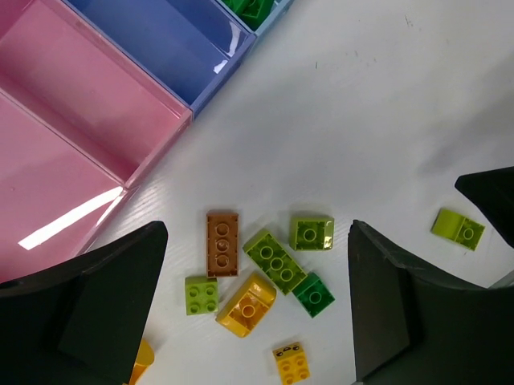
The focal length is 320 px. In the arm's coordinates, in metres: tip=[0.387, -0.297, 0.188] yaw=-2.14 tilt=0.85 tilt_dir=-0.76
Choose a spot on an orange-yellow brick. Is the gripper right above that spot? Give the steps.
Orange-yellow brick: at (247, 304)
Going straight down, the gripper lands at: (215, 203)
Gap right in the image: about 0.032 m
Gap up in the image: about -0.100 m
Image right, in the arm's axes = (cos(yaw), sin(yaw)) = (cos(-2.14), sin(-2.14)) = (-0.539, -0.842)
Image up, in the arm's axes = (-sin(yaw), cos(yaw)) = (0.842, -0.539)
Move = gap right * image right + gap up * image up = 0.032 * (-0.539, -0.842) + (-0.100) * (0.842, -0.539) = (-0.101, 0.027) m
New position = tip + move = (0.387, -0.297) + (-0.101, 0.027) = (0.286, -0.270) m
Distance to move = sqrt((-0.101)^2 + 0.027^2) = 0.105 m
Lined up (within 0.02 m)? 0.105 >= 0.02, so no
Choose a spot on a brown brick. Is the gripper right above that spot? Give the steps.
Brown brick: at (222, 243)
Going straight down, the gripper lands at: (215, 203)
Gap right in the image: about 0.007 m
Gap up in the image: about -0.039 m
Image right, in the arm's axes = (cos(yaw), sin(yaw)) = (cos(-2.14), sin(-2.14)) = (-0.539, -0.842)
Image up, in the arm's axes = (-sin(yaw), cos(yaw)) = (0.842, -0.539)
Move = gap right * image right + gap up * image up = 0.007 * (-0.539, -0.842) + (-0.039) * (0.842, -0.539) = (-0.037, 0.015) m
New position = tip + move = (0.387, -0.297) + (-0.037, 0.015) = (0.350, -0.282) m
Distance to move = sqrt((-0.037)^2 + 0.015^2) = 0.040 m
Lined up (within 0.02 m)? 0.040 >= 0.02, so no
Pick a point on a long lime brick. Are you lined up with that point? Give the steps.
Long lime brick: at (275, 260)
Going straight down, the gripper lands at: (215, 203)
Gap right in the image: about 0.059 m
Gap up in the image: about -0.056 m
Image right, in the arm's axes = (cos(yaw), sin(yaw)) = (cos(-2.14), sin(-2.14)) = (-0.539, -0.842)
Image up, in the arm's axes = (-sin(yaw), cos(yaw)) = (0.842, -0.539)
Move = gap right * image right + gap up * image up = 0.059 * (-0.539, -0.842) + (-0.056) * (0.842, -0.539) = (-0.079, -0.019) m
New position = tip + move = (0.387, -0.297) + (-0.079, -0.019) = (0.308, -0.316) m
Distance to move = sqrt((-0.079)^2 + (-0.019)^2) = 0.081 m
Lined up (within 0.02 m)? 0.081 >= 0.02, so no
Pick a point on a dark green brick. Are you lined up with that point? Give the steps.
Dark green brick: at (313, 294)
Going straight down, the gripper lands at: (215, 203)
Gap right in the image: about 0.102 m
Gap up in the image: about -0.095 m
Image right, in the arm's axes = (cos(yaw), sin(yaw)) = (cos(-2.14), sin(-2.14)) = (-0.539, -0.842)
Image up, in the arm's axes = (-sin(yaw), cos(yaw)) = (0.842, -0.539)
Move = gap right * image right + gap up * image up = 0.102 * (-0.539, -0.842) + (-0.095) * (0.842, -0.539) = (-0.135, -0.035) m
New position = tip + move = (0.387, -0.297) + (-0.135, -0.035) = (0.252, -0.332) m
Distance to move = sqrt((-0.135)^2 + (-0.035)^2) = 0.139 m
Lined up (within 0.02 m)? 0.139 >= 0.02, so no
